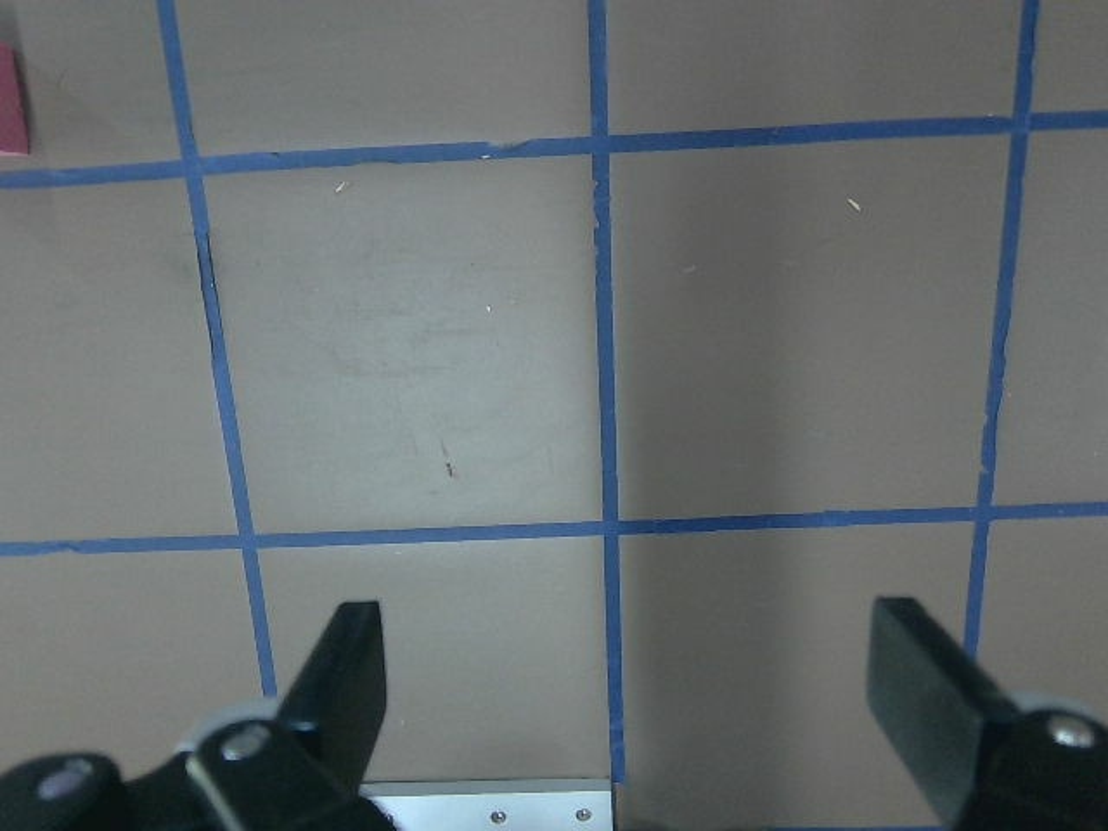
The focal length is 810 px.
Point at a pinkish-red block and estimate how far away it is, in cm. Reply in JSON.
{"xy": [12, 125], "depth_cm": 45.9}
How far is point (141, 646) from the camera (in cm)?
55.8
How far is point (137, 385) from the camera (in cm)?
50.9
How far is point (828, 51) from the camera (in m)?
0.452
